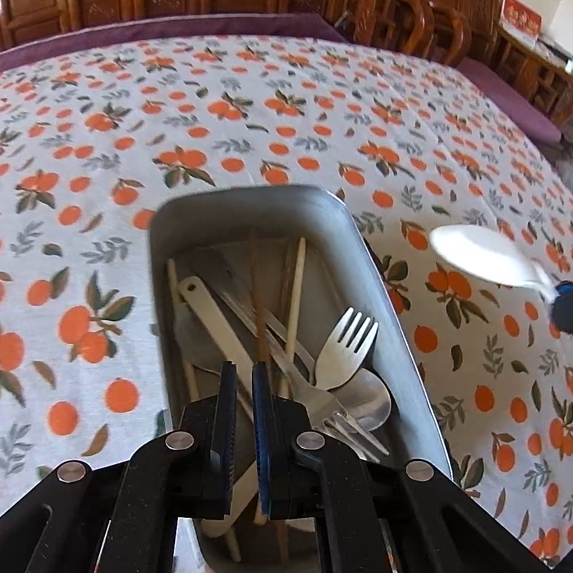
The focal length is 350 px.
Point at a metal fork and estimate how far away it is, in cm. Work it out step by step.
Pixel: (348, 346)
Endpoints: (325, 341), (362, 363)
Size in the image = √((362 - 325)² + (363 - 341)²) = 43 px
Real size ≈ 2.6 cm
Distance = focal length × real size / size in the image = 350 × 2.6 / 43 = 21.2 cm
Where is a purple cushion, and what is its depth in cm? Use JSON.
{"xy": [522, 112], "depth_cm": 75.2}
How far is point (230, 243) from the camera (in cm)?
25.0
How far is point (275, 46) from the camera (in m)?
0.48
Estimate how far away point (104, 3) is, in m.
0.80
